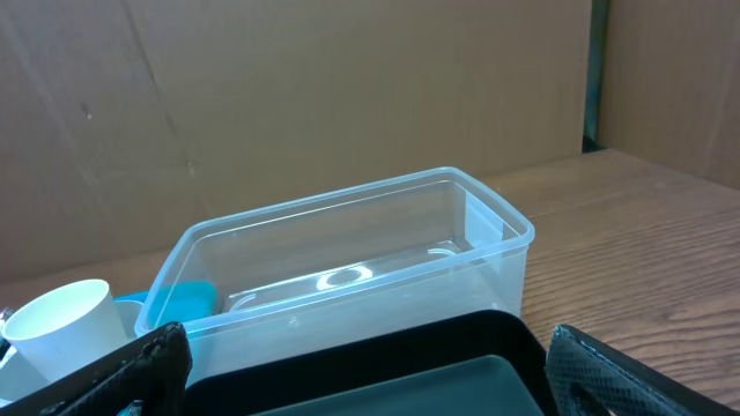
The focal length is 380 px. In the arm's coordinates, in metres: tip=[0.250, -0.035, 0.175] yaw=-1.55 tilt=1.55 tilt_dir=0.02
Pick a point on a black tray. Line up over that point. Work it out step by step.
Black tray: pixel (439, 370)
Spot straight below the gripper: below the image
Error right in the image ≈ 0.027 m
Error up in the image ≈ 0.147 m
Image right, in the arm's axes = (cos(yaw), sin(yaw)) = (cos(-1.55), sin(-1.55)) = (0.021, -1.000)
Image up, in the arm's axes = (-sin(yaw), cos(yaw)) = (1.000, 0.021)
Move = error right * image right + error up * image up = 0.027 * (0.021, -1.000) + 0.147 * (1.000, 0.021) = (0.148, -0.024) m
New position = tip + move = (0.250, -0.035) + (0.148, -0.024) = (0.398, -0.059) m
Length of the move = sqrt(0.148^2 + (-0.024)^2) = 0.150 m
Already lined up (within 0.02 m)? 0.150 >= 0.02, so no
